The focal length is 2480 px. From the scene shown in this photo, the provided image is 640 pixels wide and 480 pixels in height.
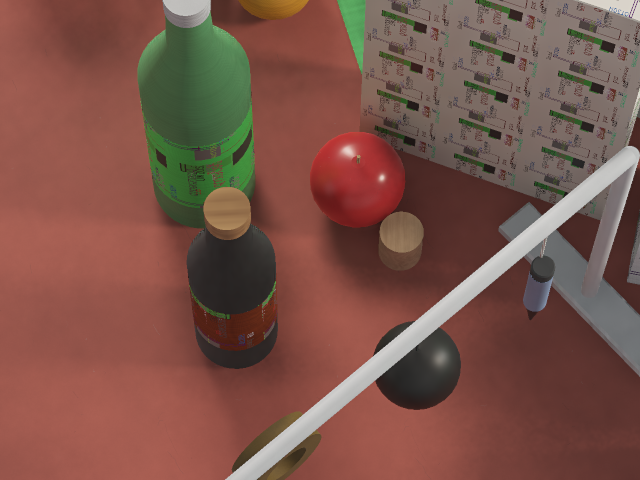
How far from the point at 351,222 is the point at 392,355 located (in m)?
0.292

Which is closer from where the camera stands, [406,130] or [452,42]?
[452,42]

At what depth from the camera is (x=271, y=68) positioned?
1.876m

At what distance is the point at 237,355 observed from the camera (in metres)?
1.760

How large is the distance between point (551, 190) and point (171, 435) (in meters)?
0.329

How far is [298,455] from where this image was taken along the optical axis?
1559 millimetres

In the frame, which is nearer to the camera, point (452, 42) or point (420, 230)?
point (452, 42)

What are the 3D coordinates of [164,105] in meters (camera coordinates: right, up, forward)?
(-0.103, 0.089, 1.649)

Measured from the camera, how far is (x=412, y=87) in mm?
1744

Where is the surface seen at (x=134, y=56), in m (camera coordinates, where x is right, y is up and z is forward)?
(-0.140, 0.139, 1.879)

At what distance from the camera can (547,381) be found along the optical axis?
1.785 meters

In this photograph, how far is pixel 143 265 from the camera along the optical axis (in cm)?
181.7

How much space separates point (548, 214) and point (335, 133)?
33.9cm

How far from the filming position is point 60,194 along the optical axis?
1.837 meters

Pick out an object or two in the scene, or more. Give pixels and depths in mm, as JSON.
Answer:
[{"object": "ball", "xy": [421, 371], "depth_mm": 1557}]

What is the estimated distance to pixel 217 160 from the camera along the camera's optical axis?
171.7cm

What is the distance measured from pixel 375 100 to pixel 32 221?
270 mm
